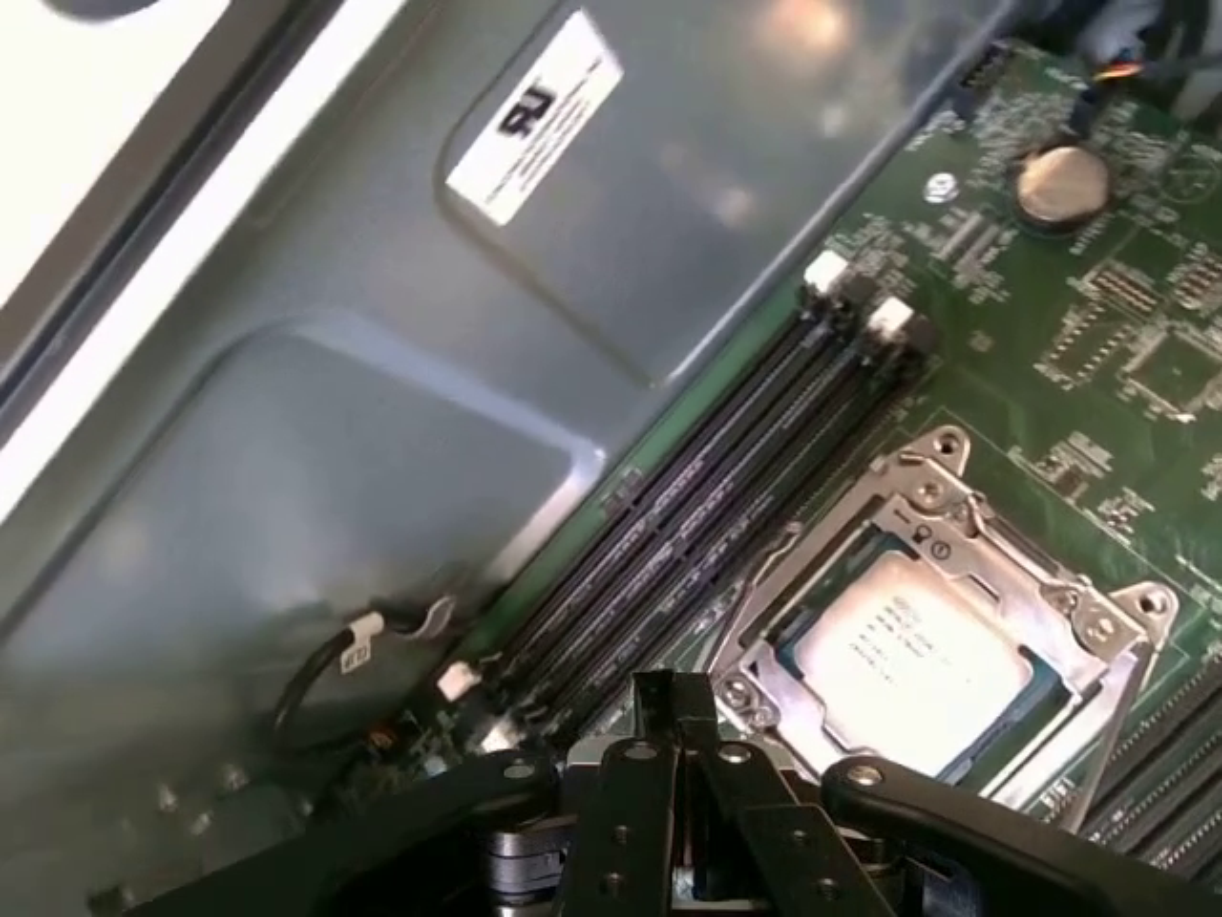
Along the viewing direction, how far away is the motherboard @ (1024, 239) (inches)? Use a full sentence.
The estimated depth of the motherboard @ (1024, 239) from the camera is 7.5 in.

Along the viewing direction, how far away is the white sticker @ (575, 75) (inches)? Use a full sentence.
The estimated depth of the white sticker @ (575, 75) from the camera is 4.3 in.

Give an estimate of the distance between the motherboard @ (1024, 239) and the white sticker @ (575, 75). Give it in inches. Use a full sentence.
Taking depth into account, the motherboard @ (1024, 239) and the white sticker @ (575, 75) are 5.3 in apart.

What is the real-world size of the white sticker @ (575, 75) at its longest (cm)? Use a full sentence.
From one end to the other, the white sticker @ (575, 75) is roughly 3.0 cm.

